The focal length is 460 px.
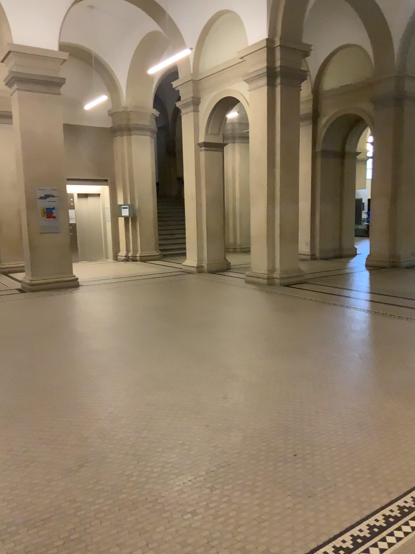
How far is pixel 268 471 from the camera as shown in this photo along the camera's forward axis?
8.86ft

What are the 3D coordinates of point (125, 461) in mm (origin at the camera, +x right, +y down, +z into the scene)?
(-504, 1179, 2848)

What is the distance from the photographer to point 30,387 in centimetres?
406

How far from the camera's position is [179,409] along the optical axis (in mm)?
3584

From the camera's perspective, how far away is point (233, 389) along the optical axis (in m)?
3.95

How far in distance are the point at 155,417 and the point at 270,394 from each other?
3.27 ft

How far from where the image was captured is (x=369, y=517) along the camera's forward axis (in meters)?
2.28

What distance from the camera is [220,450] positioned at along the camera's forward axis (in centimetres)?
296

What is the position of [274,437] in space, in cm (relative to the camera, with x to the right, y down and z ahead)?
(46, 112, 311)

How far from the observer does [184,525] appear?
2.26 metres

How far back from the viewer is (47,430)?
326 cm

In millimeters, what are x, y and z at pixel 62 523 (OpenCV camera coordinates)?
(-720, 1263, 2295)

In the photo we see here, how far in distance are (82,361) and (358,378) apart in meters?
2.71

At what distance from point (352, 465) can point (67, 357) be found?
3.16m

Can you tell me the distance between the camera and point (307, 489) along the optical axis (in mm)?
2529
